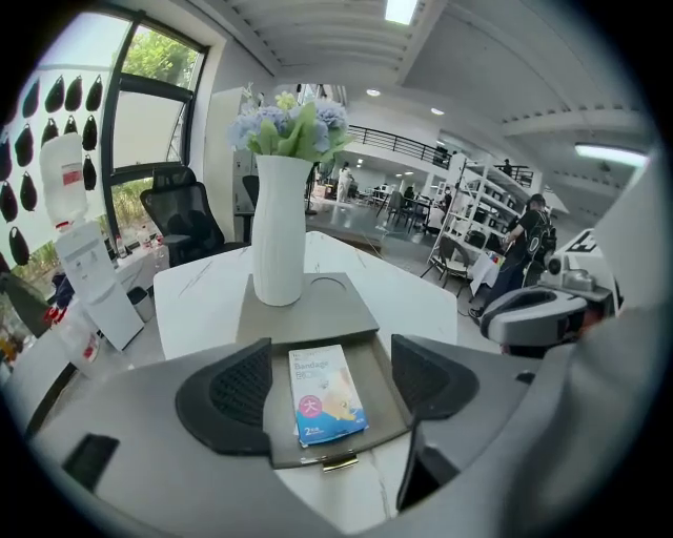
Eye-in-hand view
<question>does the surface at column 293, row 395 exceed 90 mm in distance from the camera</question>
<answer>Yes</answer>
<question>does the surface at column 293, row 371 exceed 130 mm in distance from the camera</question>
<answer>Yes</answer>
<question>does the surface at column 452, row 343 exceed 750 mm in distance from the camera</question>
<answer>No</answer>
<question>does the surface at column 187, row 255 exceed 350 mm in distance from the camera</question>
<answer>Yes</answer>
